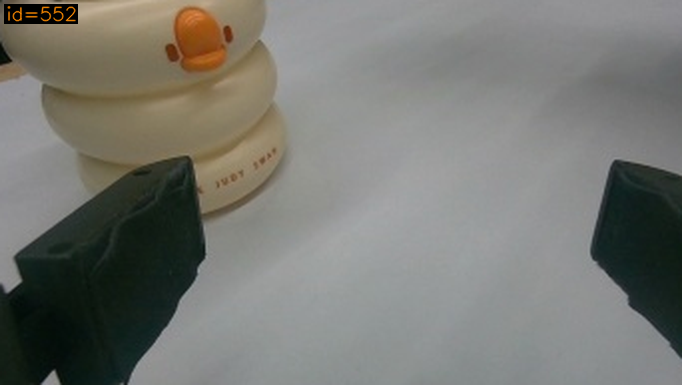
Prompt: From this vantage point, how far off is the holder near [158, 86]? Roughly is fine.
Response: 17 centimeters

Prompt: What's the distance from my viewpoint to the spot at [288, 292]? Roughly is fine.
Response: 18 centimeters

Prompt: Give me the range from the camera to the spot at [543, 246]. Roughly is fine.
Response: 18 centimeters

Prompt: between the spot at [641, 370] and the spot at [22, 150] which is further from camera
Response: The spot at [22, 150]

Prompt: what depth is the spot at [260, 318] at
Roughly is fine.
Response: 17 centimeters

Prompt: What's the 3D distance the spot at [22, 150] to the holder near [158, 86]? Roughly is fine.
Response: 16 centimeters

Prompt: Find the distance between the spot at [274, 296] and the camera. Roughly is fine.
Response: 17 centimeters

